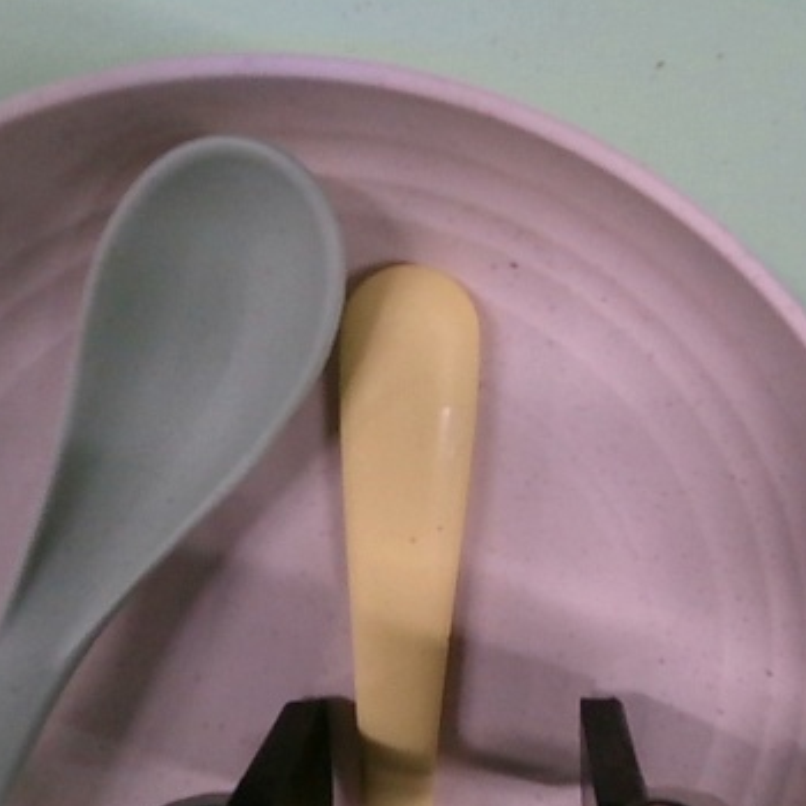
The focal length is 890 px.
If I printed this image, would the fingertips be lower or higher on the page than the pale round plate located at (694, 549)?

Lower.

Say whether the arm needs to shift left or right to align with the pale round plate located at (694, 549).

Right.

